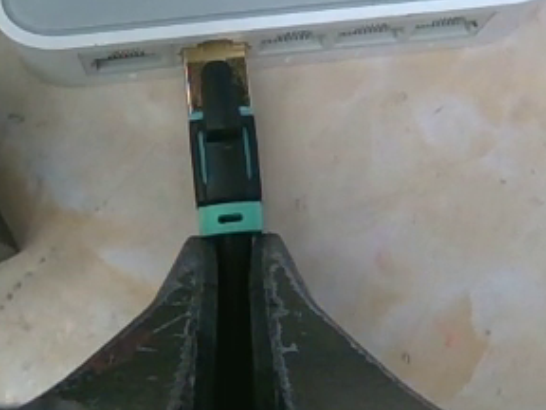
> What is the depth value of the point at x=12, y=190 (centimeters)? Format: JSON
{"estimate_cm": 15.3}
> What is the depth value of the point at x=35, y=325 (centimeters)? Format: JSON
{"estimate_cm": 15.0}
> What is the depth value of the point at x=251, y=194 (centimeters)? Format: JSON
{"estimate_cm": 14.3}
